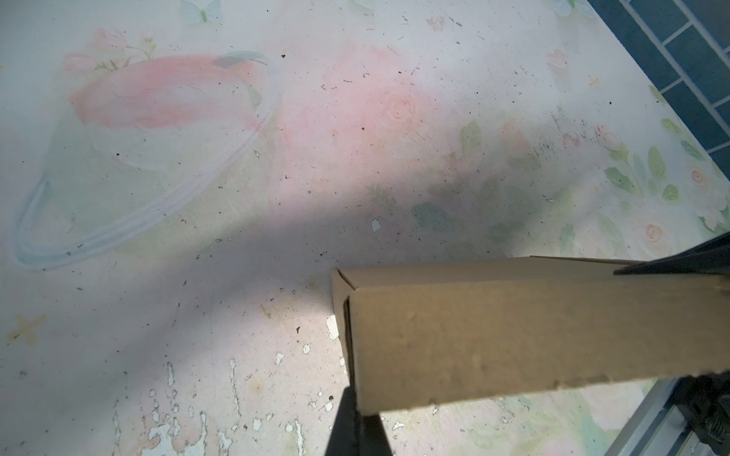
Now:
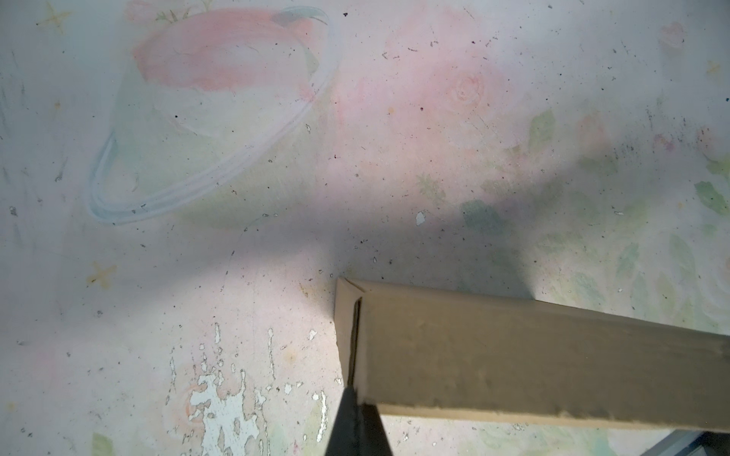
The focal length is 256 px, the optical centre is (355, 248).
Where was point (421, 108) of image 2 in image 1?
[362, 128]
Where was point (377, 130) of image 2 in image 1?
[324, 150]
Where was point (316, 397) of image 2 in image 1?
[290, 428]
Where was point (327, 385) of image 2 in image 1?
[301, 411]
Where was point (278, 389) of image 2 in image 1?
[246, 427]
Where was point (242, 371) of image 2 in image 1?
[202, 413]
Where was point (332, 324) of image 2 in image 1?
[300, 343]
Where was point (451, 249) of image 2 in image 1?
[410, 250]
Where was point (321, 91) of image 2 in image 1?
[266, 120]
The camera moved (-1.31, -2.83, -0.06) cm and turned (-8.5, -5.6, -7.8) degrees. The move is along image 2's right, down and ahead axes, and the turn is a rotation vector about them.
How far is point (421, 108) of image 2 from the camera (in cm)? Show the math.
Match in image 1: (362, 128)
Lens distortion: small, but non-square pixels can throw off triangulation
Depth by eye ≈ 26.7 cm
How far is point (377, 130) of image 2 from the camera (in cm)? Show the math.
Match in image 1: (324, 150)
Lens distortion: small, but non-square pixels can throw off triangulation
Depth by eye ≈ 26.0 cm
